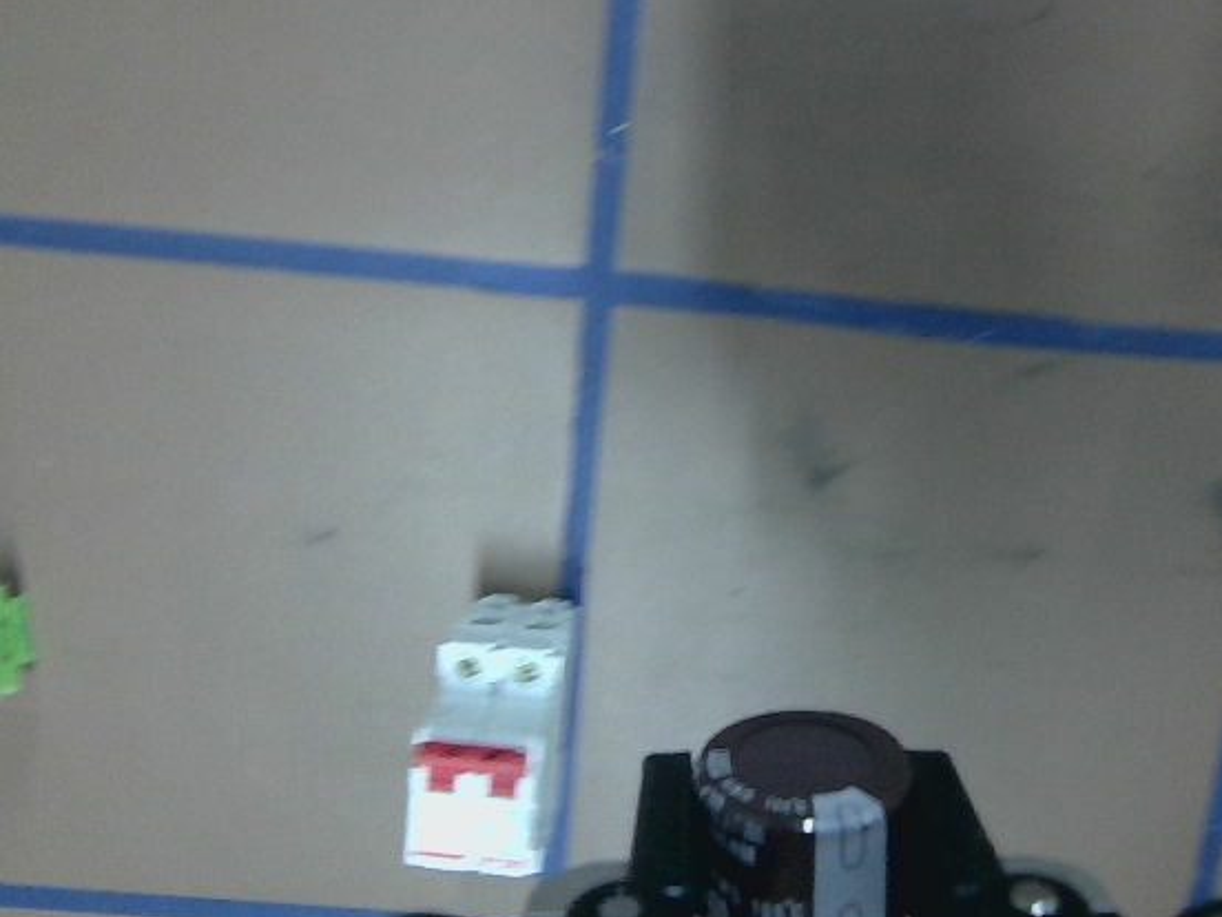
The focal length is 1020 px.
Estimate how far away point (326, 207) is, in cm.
31.1
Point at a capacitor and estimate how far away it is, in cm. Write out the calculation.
Pixel: (800, 787)
Edges: (711, 842), (888, 842)
Span in the image = 888 − 711 = 177 px
Physical span ≈ 2.2 cm
Depth = focal length × physical span / span in the image = 1020 × 2.2 / 177 = 12.7 cm
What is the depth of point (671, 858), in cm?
12.6
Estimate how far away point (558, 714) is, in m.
0.337
